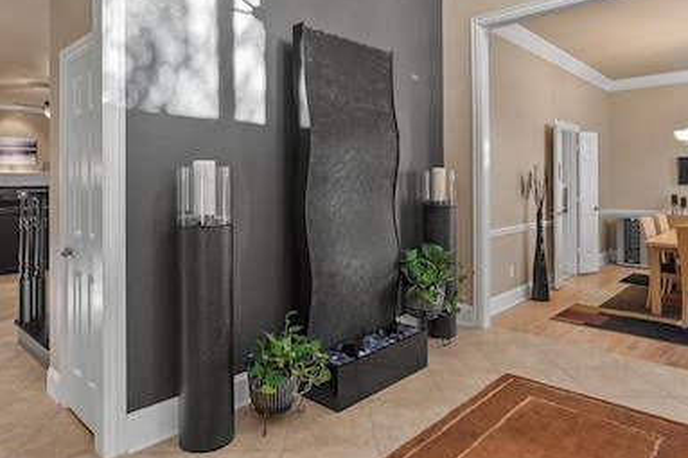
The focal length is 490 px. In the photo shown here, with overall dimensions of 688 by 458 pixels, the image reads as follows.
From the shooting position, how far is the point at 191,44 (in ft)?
7.87

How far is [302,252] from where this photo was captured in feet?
9.44

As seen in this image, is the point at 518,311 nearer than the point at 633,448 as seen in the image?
No

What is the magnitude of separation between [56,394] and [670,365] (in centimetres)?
387

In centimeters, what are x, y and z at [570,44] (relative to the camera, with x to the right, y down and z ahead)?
(273, -224, 575)

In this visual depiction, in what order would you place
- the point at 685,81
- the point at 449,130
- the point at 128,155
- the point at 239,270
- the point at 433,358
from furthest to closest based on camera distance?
the point at 685,81 > the point at 449,130 > the point at 433,358 > the point at 239,270 > the point at 128,155

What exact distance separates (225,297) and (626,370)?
264 centimetres

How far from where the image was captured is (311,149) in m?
2.80

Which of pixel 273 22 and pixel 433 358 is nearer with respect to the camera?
pixel 273 22

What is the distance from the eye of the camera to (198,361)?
2.26 m

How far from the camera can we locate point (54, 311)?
2921mm

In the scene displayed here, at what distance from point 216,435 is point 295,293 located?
0.92 metres

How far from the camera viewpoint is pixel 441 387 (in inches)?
119

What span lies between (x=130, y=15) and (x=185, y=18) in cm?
29

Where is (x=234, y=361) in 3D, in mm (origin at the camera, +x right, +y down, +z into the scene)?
(-563, 671, 2601)

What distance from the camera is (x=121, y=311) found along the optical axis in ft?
7.28

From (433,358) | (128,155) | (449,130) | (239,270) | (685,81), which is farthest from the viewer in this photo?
(685,81)

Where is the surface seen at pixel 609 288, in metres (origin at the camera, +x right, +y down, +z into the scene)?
(3.12, 0.67, 5.86)

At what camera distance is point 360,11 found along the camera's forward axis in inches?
133

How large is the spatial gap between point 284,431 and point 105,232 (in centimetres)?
128

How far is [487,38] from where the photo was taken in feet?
13.3

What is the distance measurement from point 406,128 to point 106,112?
2.36m

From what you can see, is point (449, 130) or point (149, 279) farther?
point (449, 130)
